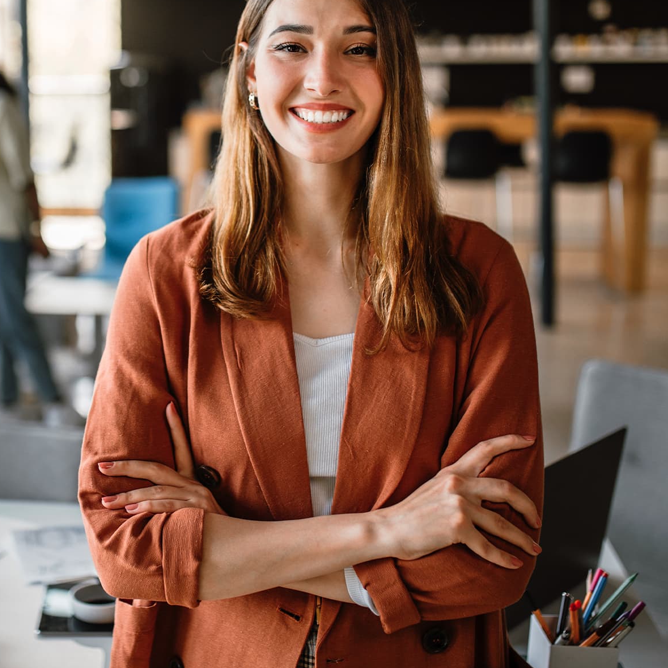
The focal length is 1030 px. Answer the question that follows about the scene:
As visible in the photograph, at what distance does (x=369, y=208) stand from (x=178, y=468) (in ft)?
1.28

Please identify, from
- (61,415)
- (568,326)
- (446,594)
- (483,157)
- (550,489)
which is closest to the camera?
(446,594)

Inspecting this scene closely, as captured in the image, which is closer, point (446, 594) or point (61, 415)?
point (446, 594)

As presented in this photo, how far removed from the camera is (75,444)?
2.03 metres

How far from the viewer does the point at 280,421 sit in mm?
1184

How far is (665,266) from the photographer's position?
9.45m

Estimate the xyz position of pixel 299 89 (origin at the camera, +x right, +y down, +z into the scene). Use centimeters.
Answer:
(-4, -28, 119)

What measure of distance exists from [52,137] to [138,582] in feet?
38.9

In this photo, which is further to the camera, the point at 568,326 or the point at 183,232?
the point at 568,326

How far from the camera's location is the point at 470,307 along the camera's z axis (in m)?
1.22

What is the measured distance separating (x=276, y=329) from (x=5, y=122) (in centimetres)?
360

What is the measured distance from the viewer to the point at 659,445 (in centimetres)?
229

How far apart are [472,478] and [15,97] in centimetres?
395

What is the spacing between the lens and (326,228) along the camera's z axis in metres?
1.31

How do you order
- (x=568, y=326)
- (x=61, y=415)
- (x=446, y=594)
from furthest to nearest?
1. (x=568, y=326)
2. (x=61, y=415)
3. (x=446, y=594)

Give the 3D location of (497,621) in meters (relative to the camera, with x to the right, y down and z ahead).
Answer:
(0.19, 0.34, 1.23)

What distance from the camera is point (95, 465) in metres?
1.20

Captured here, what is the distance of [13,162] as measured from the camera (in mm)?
4461

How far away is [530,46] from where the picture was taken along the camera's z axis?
12046 mm

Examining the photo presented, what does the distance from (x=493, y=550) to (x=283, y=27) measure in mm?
645

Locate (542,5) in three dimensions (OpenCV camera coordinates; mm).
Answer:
(1420, -2239, 6917)

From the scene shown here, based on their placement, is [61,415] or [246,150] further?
[61,415]

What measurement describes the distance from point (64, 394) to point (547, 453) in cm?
241
